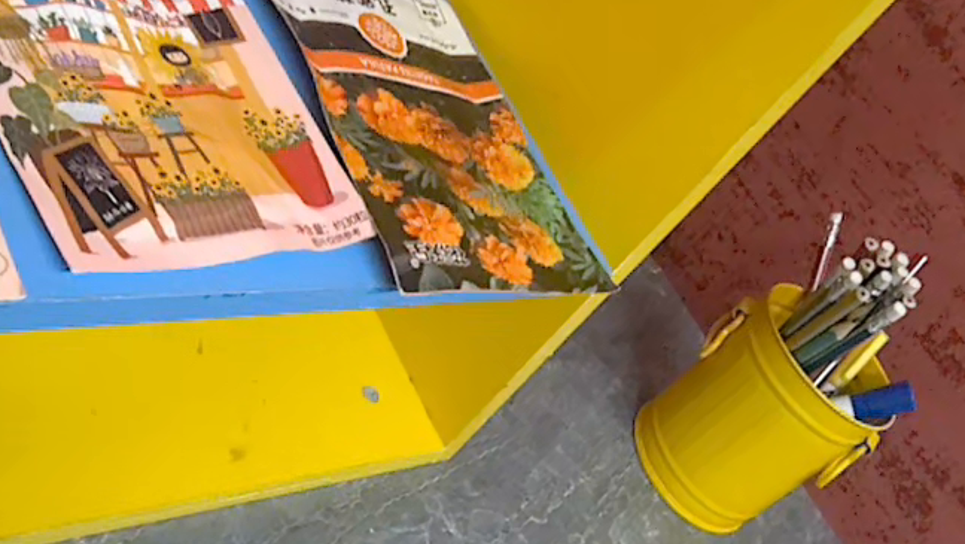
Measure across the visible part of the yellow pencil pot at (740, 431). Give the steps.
Physical span ≈ 11.0 cm
Edge pixels: (647, 471), (810, 380)
Apparent span = √((810 - 647)² + (471 - 380)²) = 187 px
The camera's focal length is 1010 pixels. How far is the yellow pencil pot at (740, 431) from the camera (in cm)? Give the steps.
Depth = focal length · physical span / apparent span = 1010 · 11.0 / 187 = 59.4 cm
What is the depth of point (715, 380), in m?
0.572
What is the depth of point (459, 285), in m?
0.348
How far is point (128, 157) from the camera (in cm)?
30.0
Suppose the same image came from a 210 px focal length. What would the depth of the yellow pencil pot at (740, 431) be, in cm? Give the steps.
Depth = focal length · physical span / apparent span = 210 · 11.0 / 187 = 12.4 cm
